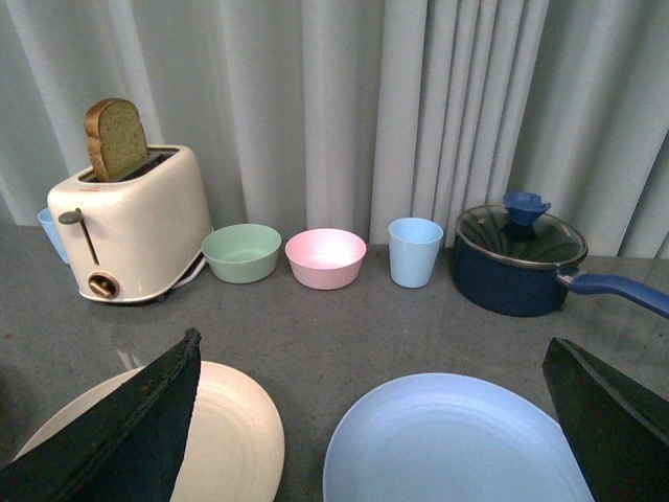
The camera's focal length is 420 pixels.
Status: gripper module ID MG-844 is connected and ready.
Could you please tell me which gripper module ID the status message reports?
The ID is MG-844.
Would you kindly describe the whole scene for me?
A dark grey tabletop stands in front of pale grey curtains. A cream toaster holding bread, a green bowl, a pink bowl, a light blue cup and a dark blue lidded pot are lined up towards the back. A cream plate and a light blue plate are in front, with dark gripper fingers reaching in from both sides.
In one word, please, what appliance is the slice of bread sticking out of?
Toaster
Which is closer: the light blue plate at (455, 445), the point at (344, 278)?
The light blue plate at (455, 445).
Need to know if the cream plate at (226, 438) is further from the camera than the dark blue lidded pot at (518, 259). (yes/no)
No.
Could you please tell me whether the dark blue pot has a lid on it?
Yes, the dark blue pot has a lid on it.
